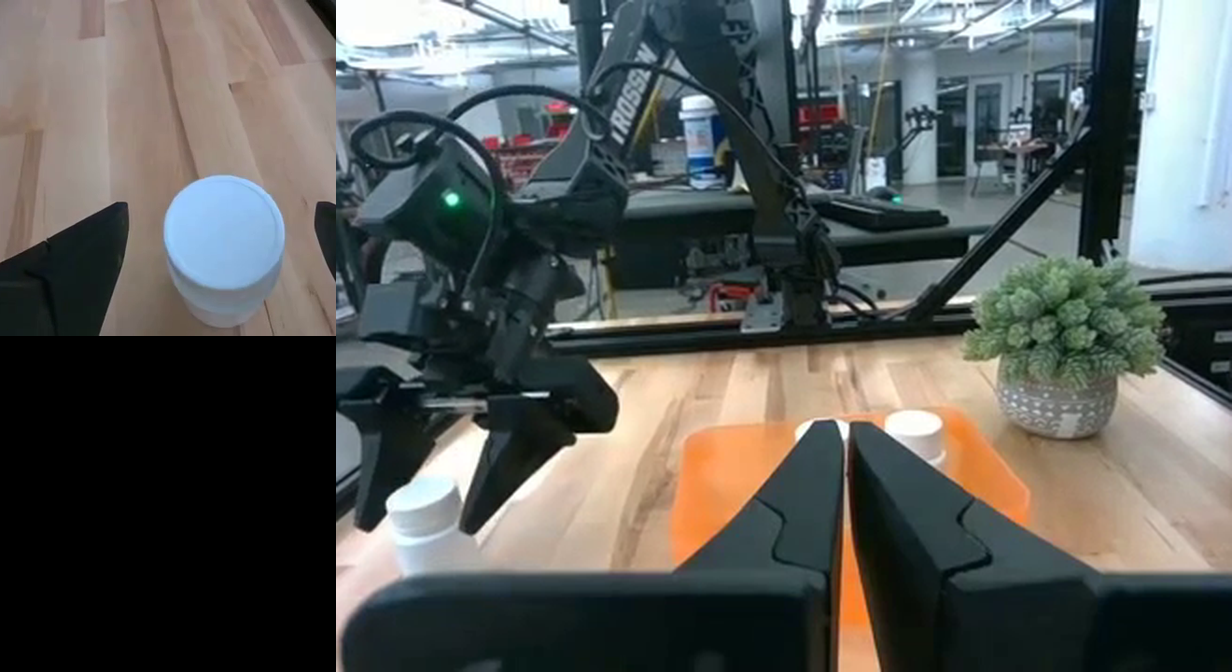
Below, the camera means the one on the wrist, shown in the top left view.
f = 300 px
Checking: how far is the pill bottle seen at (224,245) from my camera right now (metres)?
About 0.084 m.
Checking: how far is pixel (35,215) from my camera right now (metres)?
About 0.179 m.
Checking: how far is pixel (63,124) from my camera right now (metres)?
About 0.217 m.
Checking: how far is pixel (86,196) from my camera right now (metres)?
About 0.182 m.
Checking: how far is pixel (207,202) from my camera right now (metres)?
About 0.092 m.
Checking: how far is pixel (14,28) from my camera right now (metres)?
About 0.294 m.
